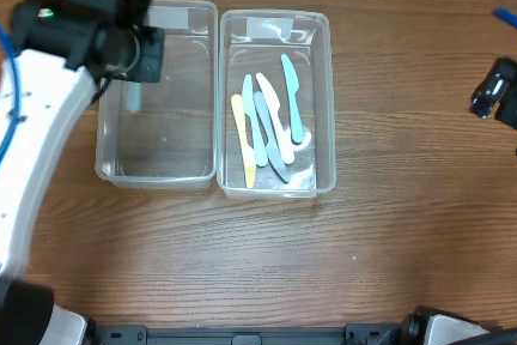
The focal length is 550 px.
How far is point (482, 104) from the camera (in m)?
0.60
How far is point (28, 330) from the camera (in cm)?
44.1
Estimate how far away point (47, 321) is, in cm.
48.4
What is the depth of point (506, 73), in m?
0.59
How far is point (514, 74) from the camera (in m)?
0.59
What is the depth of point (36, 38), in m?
0.45
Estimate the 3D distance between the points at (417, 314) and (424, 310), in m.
0.03
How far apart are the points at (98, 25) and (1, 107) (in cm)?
10.3
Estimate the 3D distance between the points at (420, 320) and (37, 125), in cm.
55.3
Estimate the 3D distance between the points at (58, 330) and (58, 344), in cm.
2.6
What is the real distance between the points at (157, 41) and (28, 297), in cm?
32.6
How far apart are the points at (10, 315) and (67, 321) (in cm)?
24.7
